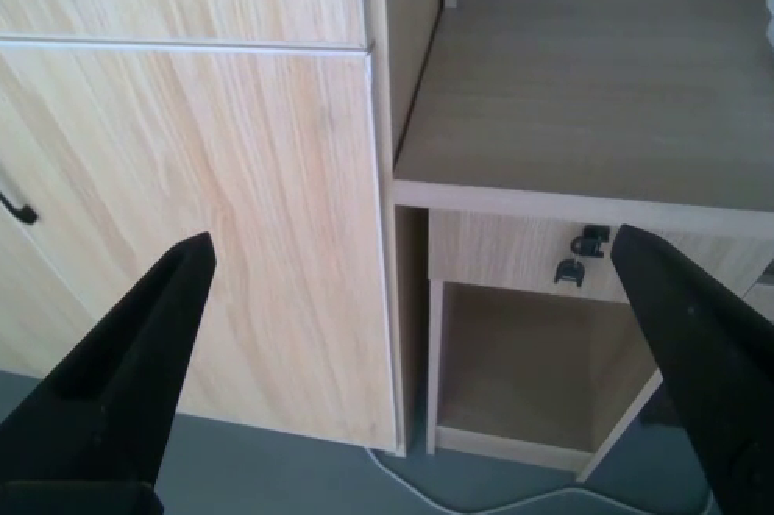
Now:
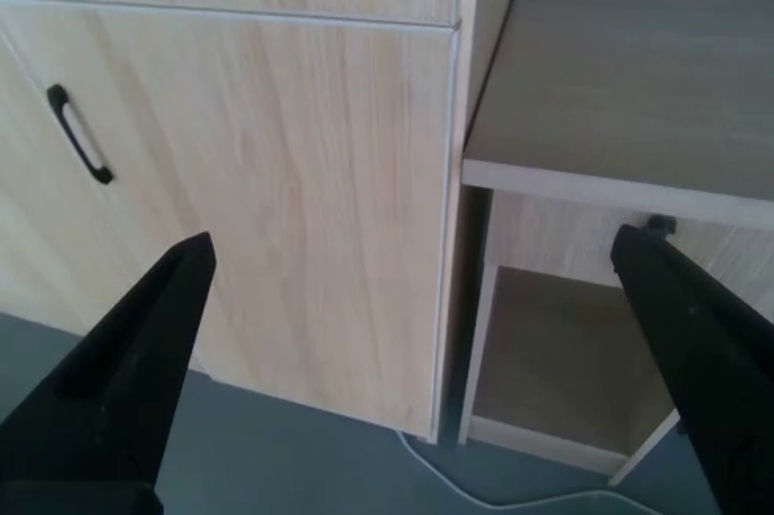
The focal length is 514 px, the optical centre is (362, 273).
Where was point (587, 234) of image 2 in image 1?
[525, 246]
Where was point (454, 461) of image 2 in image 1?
[425, 472]
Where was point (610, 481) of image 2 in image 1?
[578, 478]
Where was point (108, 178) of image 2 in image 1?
[32, 218]
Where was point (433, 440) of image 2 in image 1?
[401, 454]
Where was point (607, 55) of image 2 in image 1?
[534, 63]
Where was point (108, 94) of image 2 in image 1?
[20, 132]
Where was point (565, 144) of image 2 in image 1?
[495, 158]
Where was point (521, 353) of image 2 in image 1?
[482, 358]
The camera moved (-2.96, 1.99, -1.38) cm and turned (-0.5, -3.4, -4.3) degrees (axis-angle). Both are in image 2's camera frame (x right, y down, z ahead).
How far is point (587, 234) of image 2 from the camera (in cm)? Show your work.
In image 1: (525, 246)
Lens distortion: small
Without the rotation = (525, 246) rotated by (0.5, 3.4, 4.3) degrees = (561, 255)
Shift in x = 561 − 587 = -26 px
Pixels from centre = 561 − 362 = 199 px
Depth = (focal length × move right − pixels from centre × move ahead) / shift = (514 × (-2.96) − 199 × (-1.38)) / (-26) = (-1521.44 − (-274.62)) / (-26) = -1246.82 / (-26) = 48.0 cm
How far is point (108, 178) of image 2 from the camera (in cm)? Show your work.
In image 1: (32, 218)
Lens distortion: small
Without the rotation = (32, 218) rotated by (0.5, 3.4, 4.3) degrees = (78, 193)
Shift in x = 78 − 108 = -30 px
Pixels from centre = 78 − 362 = -284 px
Depth = (focal length × move right − pixels from centre × move ahead) / shift = (514 × (-2.96) − (-284) × (-1.38)) / (-30) = (-1521.44 − 391.92) / (-30) = -1913.36 / (-30) = 63.8 cm
